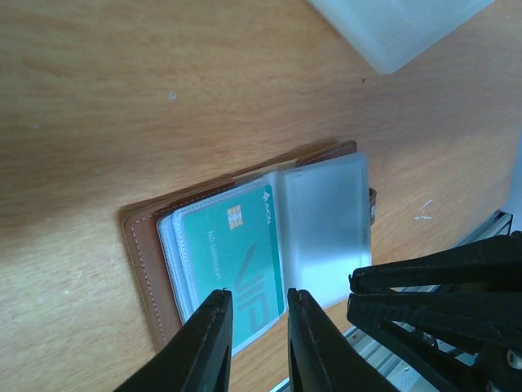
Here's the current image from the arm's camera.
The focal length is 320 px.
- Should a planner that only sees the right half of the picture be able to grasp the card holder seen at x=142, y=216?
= no
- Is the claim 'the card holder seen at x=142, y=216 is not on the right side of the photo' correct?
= yes
